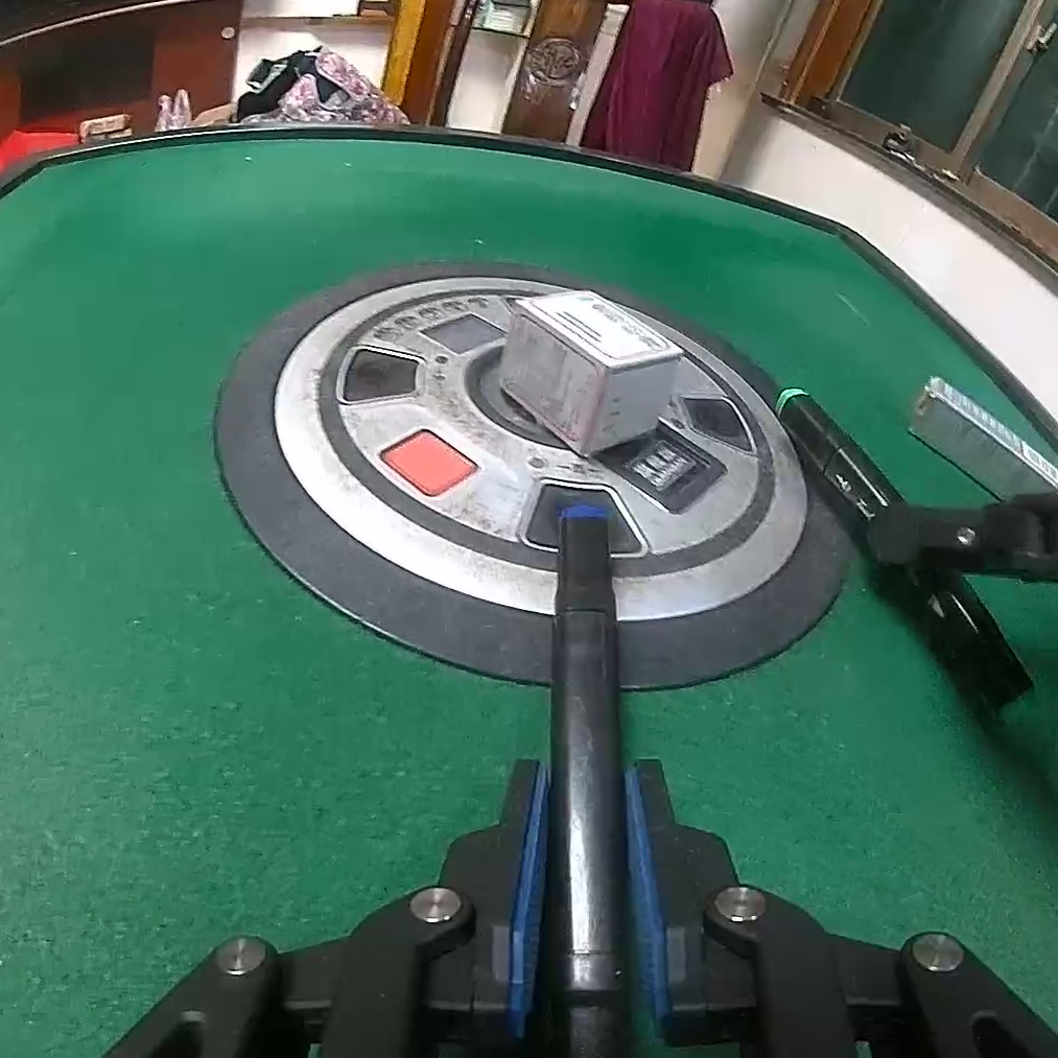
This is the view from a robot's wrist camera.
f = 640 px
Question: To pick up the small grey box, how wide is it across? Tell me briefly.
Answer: Best guess: 2.2 inches.

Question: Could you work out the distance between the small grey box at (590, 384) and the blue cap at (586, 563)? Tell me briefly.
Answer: Somewhere around 2.3 inches.

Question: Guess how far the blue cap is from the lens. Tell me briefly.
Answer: 6.3 inches from the camera.

